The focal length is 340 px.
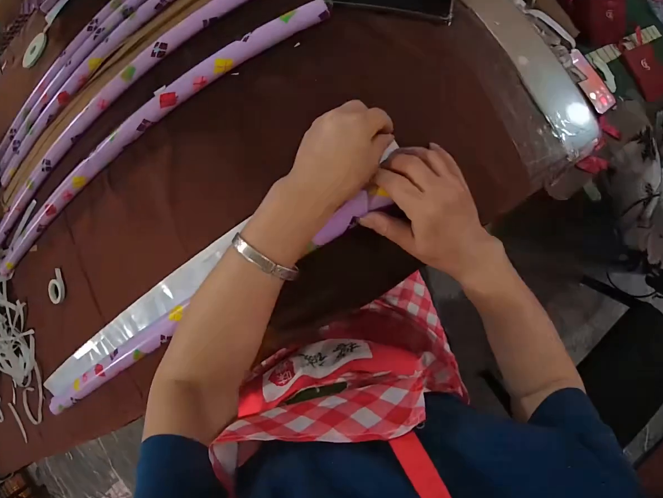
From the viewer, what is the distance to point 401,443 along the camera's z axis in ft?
0.66

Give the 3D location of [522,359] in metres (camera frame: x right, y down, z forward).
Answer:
(0.199, 0.117, 0.306)

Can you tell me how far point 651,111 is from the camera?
0.54 m

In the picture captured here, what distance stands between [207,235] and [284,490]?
28.9cm

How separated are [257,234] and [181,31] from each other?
32.3 cm

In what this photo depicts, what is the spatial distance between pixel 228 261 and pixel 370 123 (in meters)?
0.18

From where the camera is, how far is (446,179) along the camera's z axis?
29.9 cm

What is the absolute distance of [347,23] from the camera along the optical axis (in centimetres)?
35.7

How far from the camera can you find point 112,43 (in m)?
0.37

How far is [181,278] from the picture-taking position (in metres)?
0.38

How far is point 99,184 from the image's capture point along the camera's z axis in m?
0.41

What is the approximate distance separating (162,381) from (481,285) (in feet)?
0.98

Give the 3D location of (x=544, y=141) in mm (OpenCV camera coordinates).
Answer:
(241, -126, 323)

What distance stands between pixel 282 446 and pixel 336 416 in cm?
4.6

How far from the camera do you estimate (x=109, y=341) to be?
39.0 cm

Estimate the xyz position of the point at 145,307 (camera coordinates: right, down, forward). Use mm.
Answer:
(-239, 73, 387)

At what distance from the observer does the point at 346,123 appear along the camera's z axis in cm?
28.7

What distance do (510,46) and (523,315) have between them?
321 millimetres
